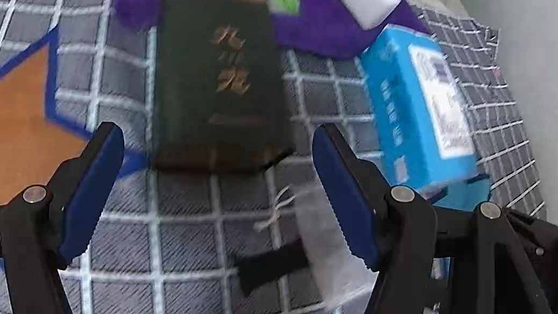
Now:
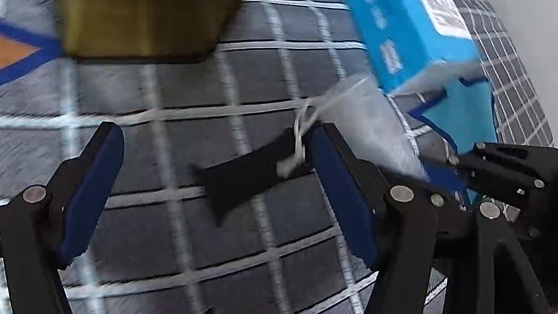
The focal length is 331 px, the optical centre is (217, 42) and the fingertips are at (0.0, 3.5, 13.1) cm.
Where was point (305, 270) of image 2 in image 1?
out of view
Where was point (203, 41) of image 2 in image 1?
[259, 164]
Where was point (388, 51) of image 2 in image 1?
[400, 166]
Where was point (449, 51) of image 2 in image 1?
[447, 173]
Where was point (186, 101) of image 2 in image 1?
[240, 205]
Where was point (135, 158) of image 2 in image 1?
[202, 248]
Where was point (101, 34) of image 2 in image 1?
[179, 152]
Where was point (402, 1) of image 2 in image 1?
[418, 128]
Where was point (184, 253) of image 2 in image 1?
[226, 311]
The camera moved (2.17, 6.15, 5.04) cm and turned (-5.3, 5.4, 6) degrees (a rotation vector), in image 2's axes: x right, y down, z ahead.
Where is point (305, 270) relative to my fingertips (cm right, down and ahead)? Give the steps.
In image 1: out of view, so can't triangulate
Depth by eye: about 13.4 cm
Right of the camera: about 4.4 cm
Down from the camera: about 11.5 cm
From the fingertips = (right, down, depth) - fingertips = (4.4, 11.5, 13.4) - (0.0, 3.5, 13.1) = (4.4, 8.0, 0.3) cm
Would the fingertips close on that exact spot? no
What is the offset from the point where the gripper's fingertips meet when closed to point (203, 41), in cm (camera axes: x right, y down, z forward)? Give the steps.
In image 1: (259, 164)
Lens distortion: too large to triangulate
Depth by eye: about 16.9 cm
Right of the camera = (x - centre x) * depth / focal length = (203 - 217) * 16.9 / 331 = -0.7 cm
Down from the camera = (y - centre y) * depth / focal length = (41 - 42) * 16.9 / 331 = -0.1 cm
From the fingertips = (right, down, depth) - fingertips = (-0.7, -0.1, 16.9) - (0.0, 3.5, 13.1) = (-0.7, -3.6, 3.8) cm
Would the fingertips close on that exact spot? no
